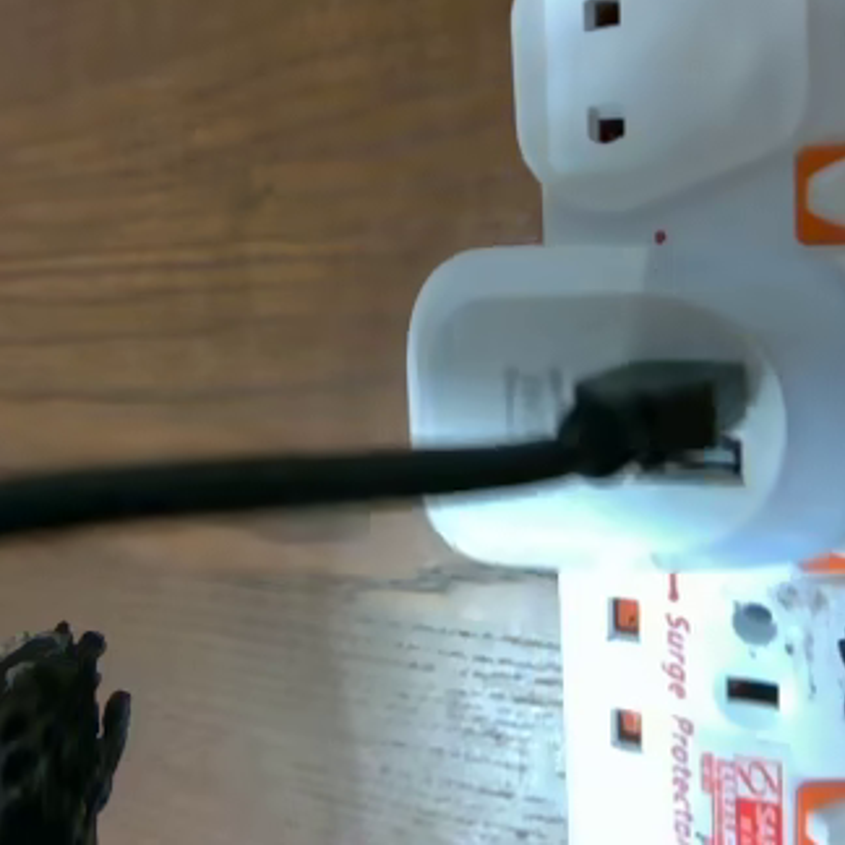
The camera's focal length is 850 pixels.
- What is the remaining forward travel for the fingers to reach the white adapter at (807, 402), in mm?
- 27 millimetres from the fingertips.
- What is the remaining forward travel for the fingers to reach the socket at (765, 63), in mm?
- 67 millimetres from the fingertips.
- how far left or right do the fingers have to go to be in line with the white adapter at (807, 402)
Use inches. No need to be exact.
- Just about 2 inches right.
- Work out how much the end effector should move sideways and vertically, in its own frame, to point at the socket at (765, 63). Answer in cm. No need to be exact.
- Shift 5 centimetres right and 6 centimetres up.
